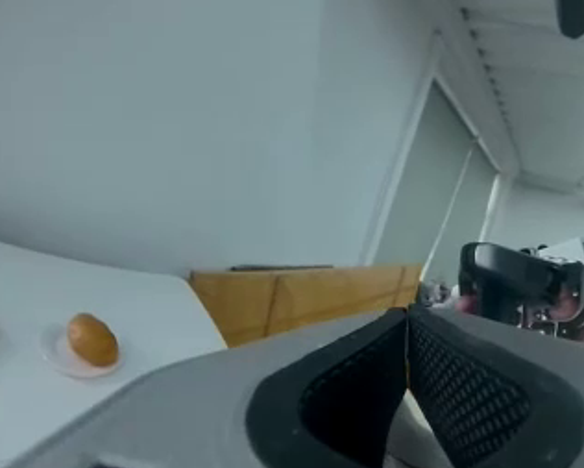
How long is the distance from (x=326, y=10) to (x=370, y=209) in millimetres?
1004

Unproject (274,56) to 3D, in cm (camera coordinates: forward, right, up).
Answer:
(82.6, -9.0, 57.0)

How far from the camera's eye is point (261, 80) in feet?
2.764

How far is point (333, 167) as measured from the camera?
1.184 m

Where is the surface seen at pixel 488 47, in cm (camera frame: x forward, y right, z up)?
(131.5, 130.4, 129.3)

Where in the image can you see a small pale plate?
(61,357)

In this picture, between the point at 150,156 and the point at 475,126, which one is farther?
the point at 475,126

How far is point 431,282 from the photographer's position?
2983 mm

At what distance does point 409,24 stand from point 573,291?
59.32 inches

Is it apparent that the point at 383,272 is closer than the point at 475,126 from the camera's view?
Yes

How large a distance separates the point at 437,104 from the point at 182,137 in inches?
74.87

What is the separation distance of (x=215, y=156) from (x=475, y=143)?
288.3 centimetres

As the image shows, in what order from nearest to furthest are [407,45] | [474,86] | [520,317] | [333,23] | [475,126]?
[520,317], [333,23], [407,45], [474,86], [475,126]

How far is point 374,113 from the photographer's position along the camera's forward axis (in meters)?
1.205

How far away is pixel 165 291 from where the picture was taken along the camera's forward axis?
0.689m

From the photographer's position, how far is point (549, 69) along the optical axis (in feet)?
3.758

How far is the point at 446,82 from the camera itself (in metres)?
1.667

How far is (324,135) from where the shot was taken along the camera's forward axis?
108.6 cm
